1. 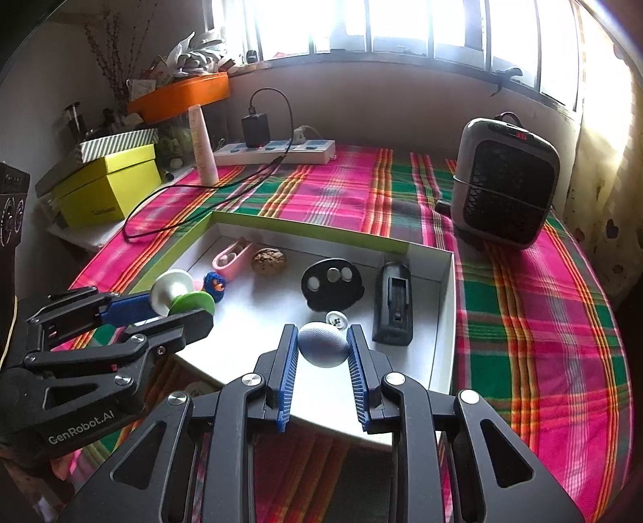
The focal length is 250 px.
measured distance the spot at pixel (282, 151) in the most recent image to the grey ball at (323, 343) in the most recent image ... 391 mm
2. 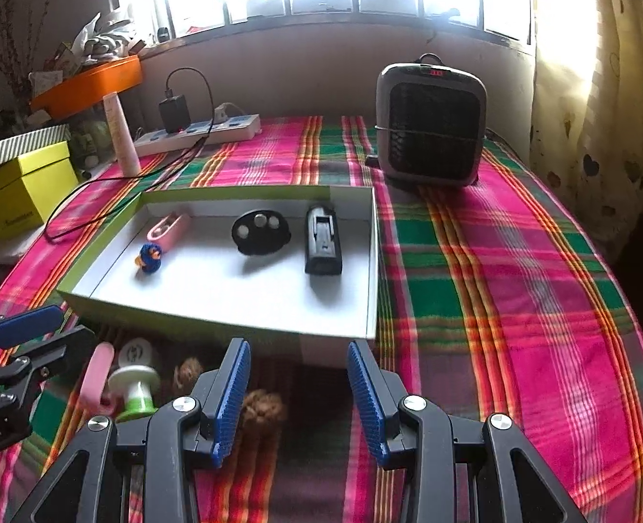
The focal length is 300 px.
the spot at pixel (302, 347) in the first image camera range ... 109 mm
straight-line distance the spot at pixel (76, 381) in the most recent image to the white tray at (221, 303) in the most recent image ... 132 mm
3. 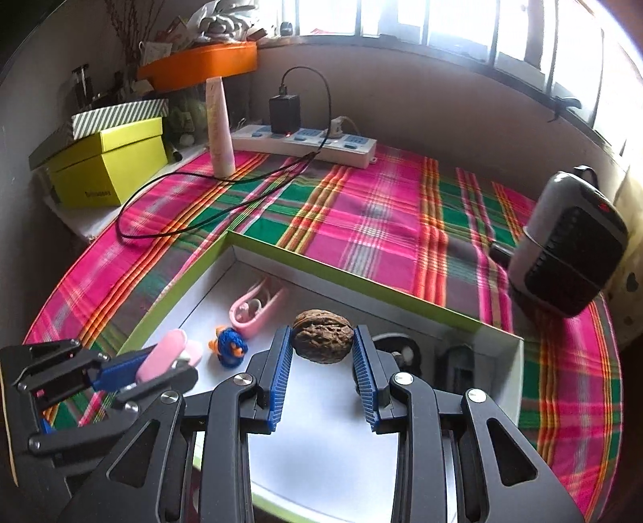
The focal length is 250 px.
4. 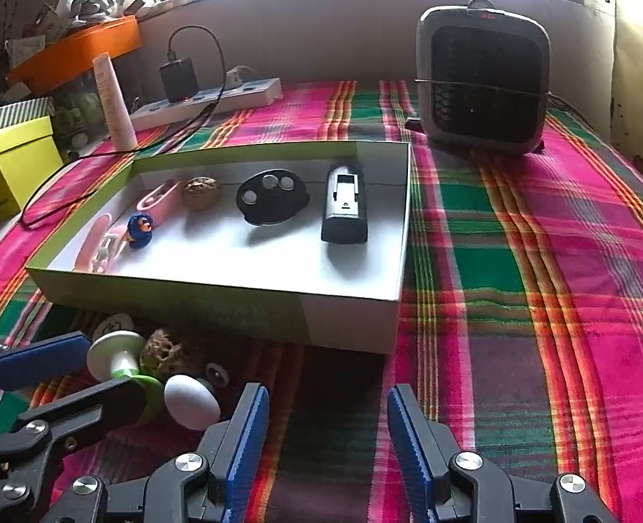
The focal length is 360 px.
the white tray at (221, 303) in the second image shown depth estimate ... 201 mm
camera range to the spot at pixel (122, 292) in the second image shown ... 210 mm
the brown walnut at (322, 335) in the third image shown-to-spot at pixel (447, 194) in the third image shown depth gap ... 195 mm
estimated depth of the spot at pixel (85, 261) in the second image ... 200 mm
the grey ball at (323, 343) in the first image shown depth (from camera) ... 106 mm
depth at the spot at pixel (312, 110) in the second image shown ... 582 mm
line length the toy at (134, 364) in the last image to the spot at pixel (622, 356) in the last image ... 235 mm
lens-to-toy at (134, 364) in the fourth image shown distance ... 138 mm
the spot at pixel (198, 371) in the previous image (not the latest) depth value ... 146 mm
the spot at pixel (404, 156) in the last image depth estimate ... 235 mm
